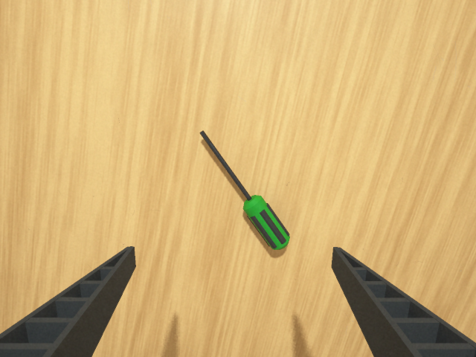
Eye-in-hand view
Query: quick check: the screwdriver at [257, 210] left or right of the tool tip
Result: Right
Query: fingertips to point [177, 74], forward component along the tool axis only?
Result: 11.4 centimetres
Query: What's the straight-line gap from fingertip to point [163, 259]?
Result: 14.1 centimetres
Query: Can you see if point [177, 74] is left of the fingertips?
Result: Yes
